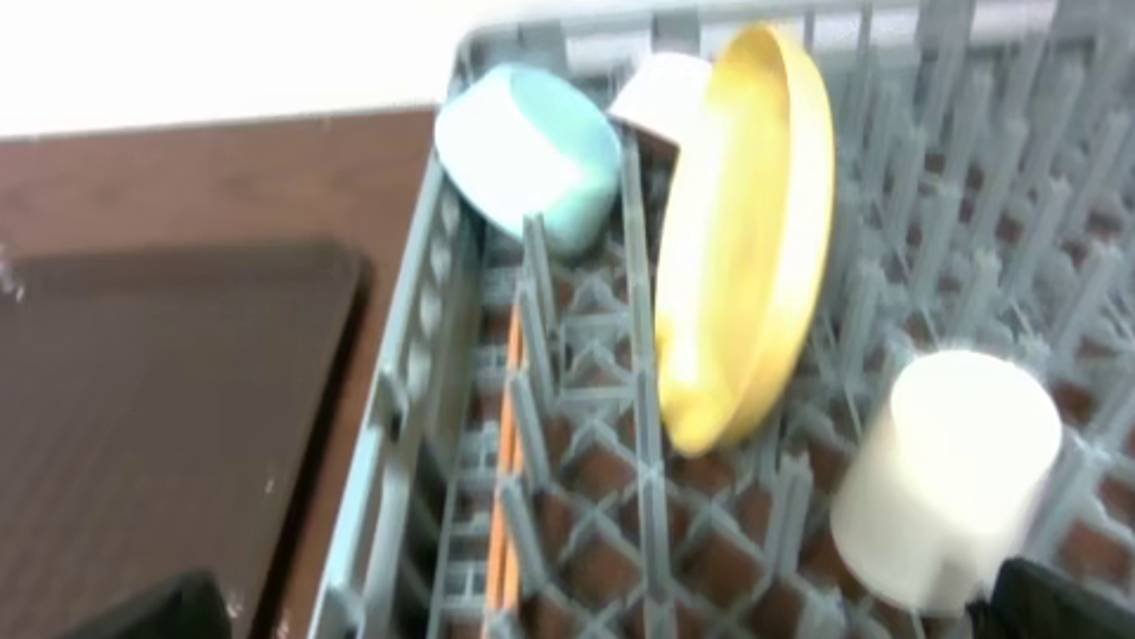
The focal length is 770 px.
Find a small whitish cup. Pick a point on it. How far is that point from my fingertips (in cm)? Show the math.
Where the fingertips would meet: at (589, 631), depth: about 9.5 cm
Small whitish cup: at (937, 498), depth: about 27.0 cm
Ahead = object depth - fingertip depth = 27.0 - 9.5 = 17.5 cm
Right of the fingertips: about 12.2 cm
Down from the fingertips: about 1.8 cm
Straight-line distance = sqrt(ahead^2 + right^2 + down^2) = sqrt(17.5^2 + 12.2^2 + 1.8^2) = 21.4 cm
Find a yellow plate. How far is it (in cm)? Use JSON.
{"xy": [753, 183], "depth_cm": 36.6}
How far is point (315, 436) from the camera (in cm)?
42.5
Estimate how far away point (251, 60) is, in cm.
63.4
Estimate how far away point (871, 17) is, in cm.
52.9
